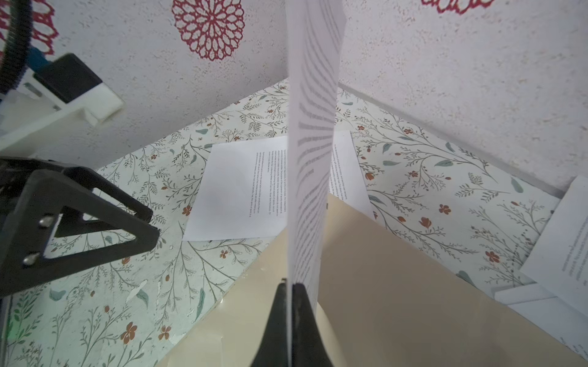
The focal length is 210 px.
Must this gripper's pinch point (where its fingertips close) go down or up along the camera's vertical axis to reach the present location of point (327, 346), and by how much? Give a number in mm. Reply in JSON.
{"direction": "down", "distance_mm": 122}

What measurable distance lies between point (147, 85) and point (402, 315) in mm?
635

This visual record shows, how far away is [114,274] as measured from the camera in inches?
11.69

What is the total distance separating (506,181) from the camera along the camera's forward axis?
0.331m

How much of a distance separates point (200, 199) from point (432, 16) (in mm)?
512

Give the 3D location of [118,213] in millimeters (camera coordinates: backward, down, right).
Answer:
(-147, 24, -125)

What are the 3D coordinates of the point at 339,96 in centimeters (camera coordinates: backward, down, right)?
(-52.5, -19.5, 12.2)

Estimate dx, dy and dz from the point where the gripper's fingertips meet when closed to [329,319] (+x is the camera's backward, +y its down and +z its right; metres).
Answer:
(-0.145, 0.104, 0.044)

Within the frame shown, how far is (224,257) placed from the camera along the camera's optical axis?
29.7 centimetres

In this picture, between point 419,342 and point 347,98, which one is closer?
point 419,342

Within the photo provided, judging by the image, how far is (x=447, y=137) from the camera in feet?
1.388

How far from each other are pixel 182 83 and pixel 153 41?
9.5cm

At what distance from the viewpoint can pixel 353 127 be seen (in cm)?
44.7

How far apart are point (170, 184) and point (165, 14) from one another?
0.344 metres

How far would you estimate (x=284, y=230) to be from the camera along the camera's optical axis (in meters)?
0.312

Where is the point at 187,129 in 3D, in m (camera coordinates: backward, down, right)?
(-0.496, -0.110, -0.254)

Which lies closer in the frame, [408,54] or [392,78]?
[408,54]

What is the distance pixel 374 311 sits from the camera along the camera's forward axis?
23.9 cm

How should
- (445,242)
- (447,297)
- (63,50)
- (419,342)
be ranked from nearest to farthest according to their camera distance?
(419,342) → (447,297) → (445,242) → (63,50)

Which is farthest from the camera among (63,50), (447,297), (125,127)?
(125,127)

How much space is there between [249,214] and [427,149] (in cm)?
34.8

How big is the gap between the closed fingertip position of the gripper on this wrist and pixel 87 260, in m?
0.144

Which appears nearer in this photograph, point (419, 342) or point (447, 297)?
point (419, 342)

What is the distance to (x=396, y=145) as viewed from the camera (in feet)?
1.323

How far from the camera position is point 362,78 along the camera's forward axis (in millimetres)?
538

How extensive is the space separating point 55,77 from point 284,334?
0.228 metres

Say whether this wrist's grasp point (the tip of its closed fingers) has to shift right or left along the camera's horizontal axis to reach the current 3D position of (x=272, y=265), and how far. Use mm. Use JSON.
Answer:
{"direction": "left", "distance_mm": 27}
